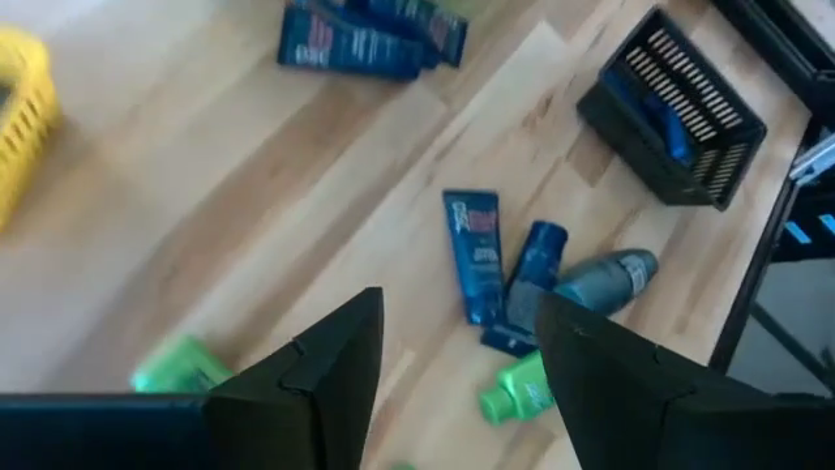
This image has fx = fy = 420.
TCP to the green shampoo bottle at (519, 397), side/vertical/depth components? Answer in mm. 58 millimeters right; 145 millimeters down; 137 millimeters forward
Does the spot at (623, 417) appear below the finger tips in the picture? yes
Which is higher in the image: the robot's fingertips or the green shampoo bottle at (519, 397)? the robot's fingertips
